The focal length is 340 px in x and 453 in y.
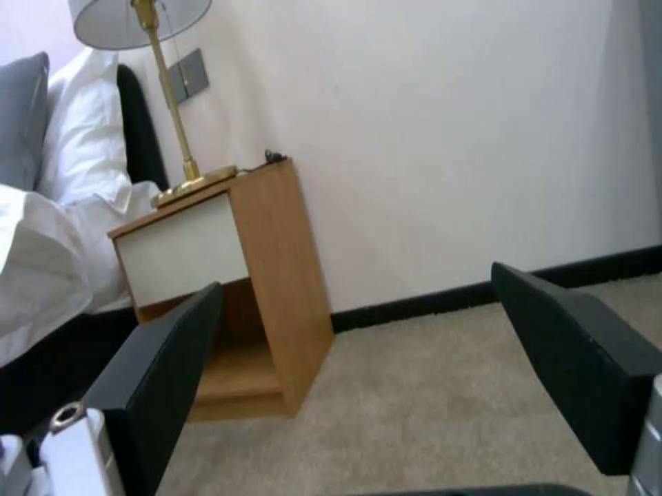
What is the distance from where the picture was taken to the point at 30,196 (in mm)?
642

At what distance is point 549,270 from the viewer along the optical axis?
0.840m

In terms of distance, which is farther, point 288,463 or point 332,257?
point 332,257

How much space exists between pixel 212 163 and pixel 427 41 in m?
0.699

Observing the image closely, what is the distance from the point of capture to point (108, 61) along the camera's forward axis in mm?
1056

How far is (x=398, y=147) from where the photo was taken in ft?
2.958

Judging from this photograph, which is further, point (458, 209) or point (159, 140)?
point (159, 140)

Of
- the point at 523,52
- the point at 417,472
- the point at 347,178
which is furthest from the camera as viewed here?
the point at 347,178

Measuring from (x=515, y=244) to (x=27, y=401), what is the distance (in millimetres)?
1151

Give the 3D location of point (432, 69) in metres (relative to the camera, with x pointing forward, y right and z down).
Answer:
(0.835, 0.250, -0.326)

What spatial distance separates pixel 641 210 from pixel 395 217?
550mm

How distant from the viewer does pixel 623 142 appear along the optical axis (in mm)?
739

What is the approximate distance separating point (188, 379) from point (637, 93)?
96.1 cm

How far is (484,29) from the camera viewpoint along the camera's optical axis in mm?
780

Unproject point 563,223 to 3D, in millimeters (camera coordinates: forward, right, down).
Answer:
(811, 560, -40)

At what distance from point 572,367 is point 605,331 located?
0.010 m

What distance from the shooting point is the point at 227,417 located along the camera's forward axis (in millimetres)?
875

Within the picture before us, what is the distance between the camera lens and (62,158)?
0.969 metres

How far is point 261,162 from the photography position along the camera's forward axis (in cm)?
104.9

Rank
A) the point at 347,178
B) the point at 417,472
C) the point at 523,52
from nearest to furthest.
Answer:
the point at 417,472 < the point at 523,52 < the point at 347,178

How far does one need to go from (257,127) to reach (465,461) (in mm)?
836

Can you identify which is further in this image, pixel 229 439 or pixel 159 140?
pixel 159 140

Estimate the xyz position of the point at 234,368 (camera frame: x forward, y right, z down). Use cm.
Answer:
(94.1, -26.4, 25.6)
